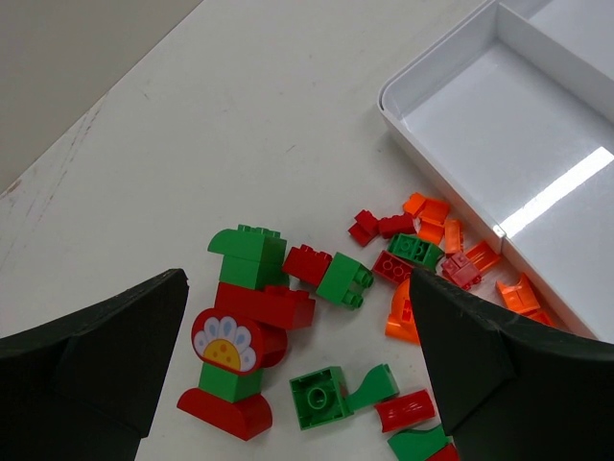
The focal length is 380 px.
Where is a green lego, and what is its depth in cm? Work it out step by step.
Position in the image: (318, 391)
Endpoints: (295, 403), (346, 390)
Apparent span = √((346 − 295)² + (403 − 390)²) = 53 px
Physical span ≈ 3.4 cm
Depth = focal length × physical span / apparent span = 380 × 3.4 / 53 = 24.4 cm
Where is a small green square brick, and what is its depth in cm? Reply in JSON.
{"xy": [247, 274], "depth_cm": 25.5}
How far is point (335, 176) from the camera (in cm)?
30.7
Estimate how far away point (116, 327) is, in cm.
9.8
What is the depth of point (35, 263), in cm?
44.0
